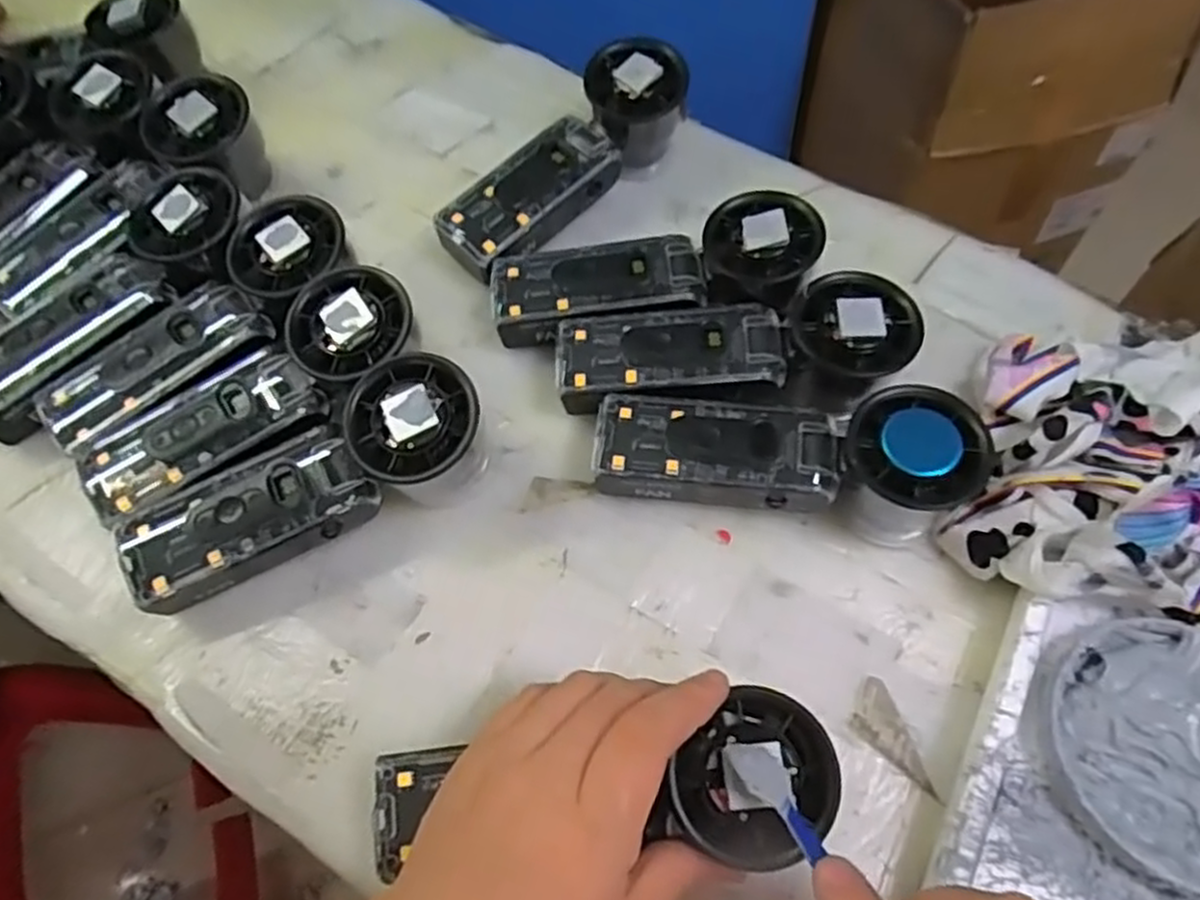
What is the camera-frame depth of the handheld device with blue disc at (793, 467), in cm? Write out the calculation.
Edge pixels: (591, 462), (996, 462)
Actual span across the view ~ 18.7 cm
Apparent span = 996 - 591 = 405 px
Focal length ~ 760 px
Depth = focal length * actual span / apparent span = 760 * 18.7 / 405 = 35.1 cm
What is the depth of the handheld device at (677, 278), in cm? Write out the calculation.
Edge pixels: (491, 293), (825, 238)
Actual span across the view ~ 17.6 cm
Apparent span = sqrt((825 - 491)**2 + (293 - 238)**2) = 338 px
Depth = focal length * actual span / apparent span = 760 * 17.6 / 338 = 39.6 cm
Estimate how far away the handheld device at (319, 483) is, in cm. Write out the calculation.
Edge pixels: (119, 560), (478, 397)
Actual span across the view ~ 17.7 cm
Apparent span = sqrt((478 - 119)**2 + (560 - 397)**2) = 394 px
Depth = focal length * actual span / apparent span = 760 * 17.7 / 394 = 34.1 cm
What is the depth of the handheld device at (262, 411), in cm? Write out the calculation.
Edge pixels: (99, 516), (405, 289)
Actual span across the view ~ 18.0 cm
Apparent span = sqrt((405 - 99)**2 + (516 - 289)**2) = 381 px
Depth = focal length * actual span / apparent span = 760 * 18.0 / 381 = 35.9 cm
